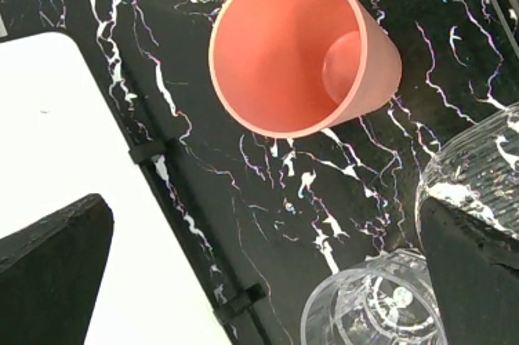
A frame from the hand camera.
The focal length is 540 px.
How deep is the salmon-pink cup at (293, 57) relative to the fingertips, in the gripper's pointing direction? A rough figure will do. Roughly 8 inches.
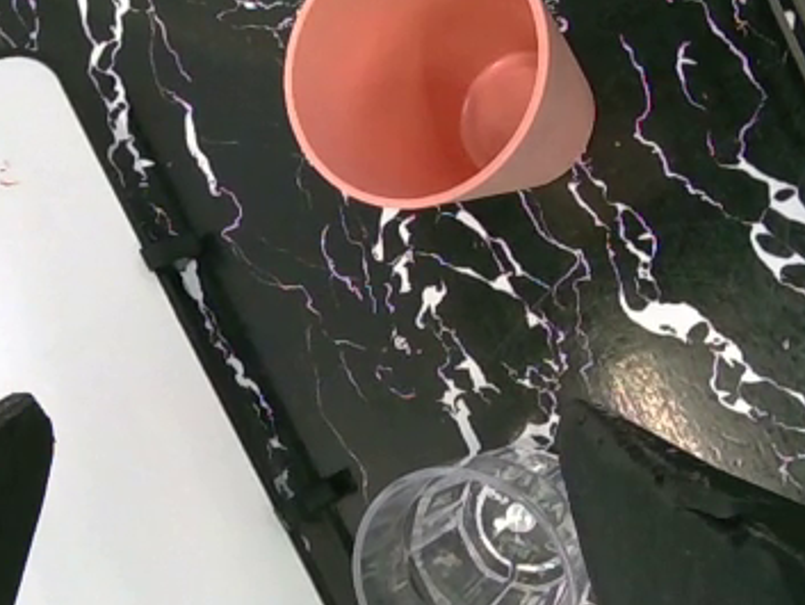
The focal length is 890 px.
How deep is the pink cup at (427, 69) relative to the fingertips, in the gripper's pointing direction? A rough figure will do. Roughly 9 inches.
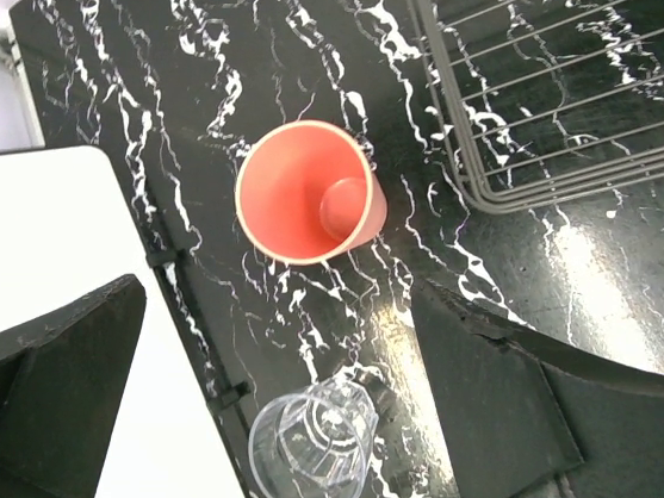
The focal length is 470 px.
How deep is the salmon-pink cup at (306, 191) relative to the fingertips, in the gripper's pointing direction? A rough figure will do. Roughly 7 inches.
